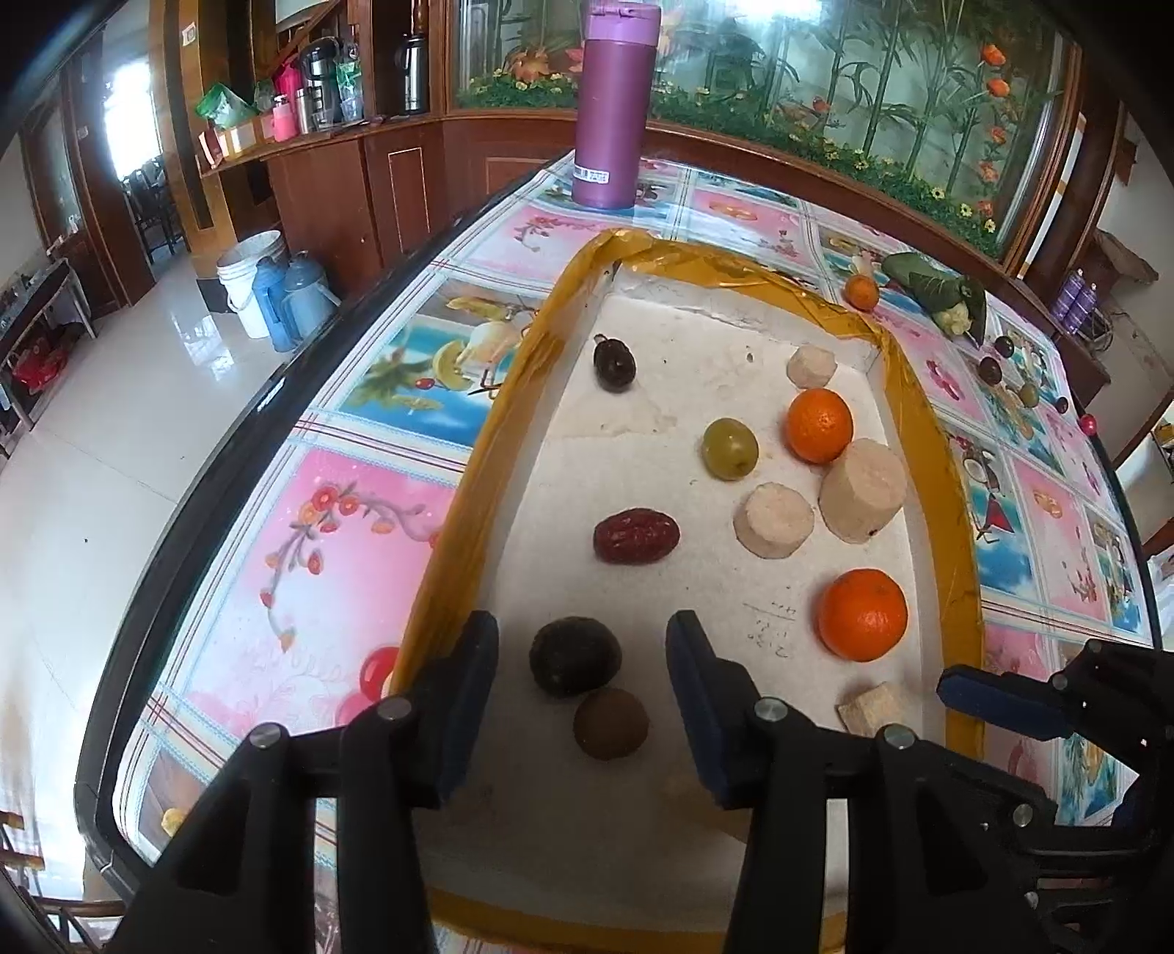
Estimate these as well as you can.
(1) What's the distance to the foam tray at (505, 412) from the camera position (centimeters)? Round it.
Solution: around 14 cm
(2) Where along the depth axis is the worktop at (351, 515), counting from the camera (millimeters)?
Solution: around 161 mm
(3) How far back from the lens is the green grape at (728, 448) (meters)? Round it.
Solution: around 0.17 m
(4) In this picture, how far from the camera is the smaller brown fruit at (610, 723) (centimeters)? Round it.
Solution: around 11 cm
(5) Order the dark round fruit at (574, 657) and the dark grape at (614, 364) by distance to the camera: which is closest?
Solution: the dark round fruit
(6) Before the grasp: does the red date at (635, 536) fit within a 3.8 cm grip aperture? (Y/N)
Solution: Y
